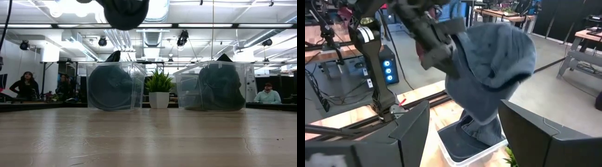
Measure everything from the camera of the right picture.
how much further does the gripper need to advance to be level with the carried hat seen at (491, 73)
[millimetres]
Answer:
207 mm
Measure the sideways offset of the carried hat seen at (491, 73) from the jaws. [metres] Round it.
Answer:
0.07 m to the right
